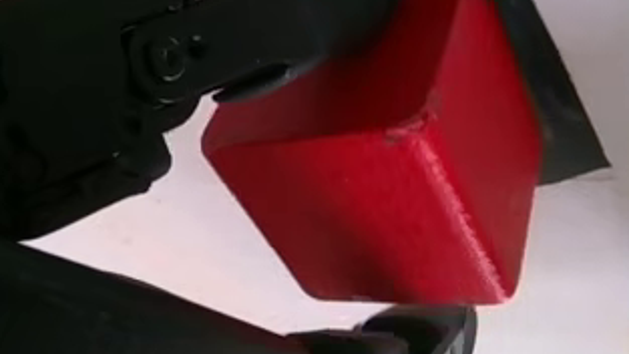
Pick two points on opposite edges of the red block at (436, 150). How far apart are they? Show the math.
Real size ≈ 6.1 cm
Edge pixels: (283, 259), (524, 88)
Apparent size = sqrt((524 - 283)^2 + (259 - 88)^2) = 296 px
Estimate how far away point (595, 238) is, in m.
0.194
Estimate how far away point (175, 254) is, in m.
0.279
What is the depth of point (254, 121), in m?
0.136
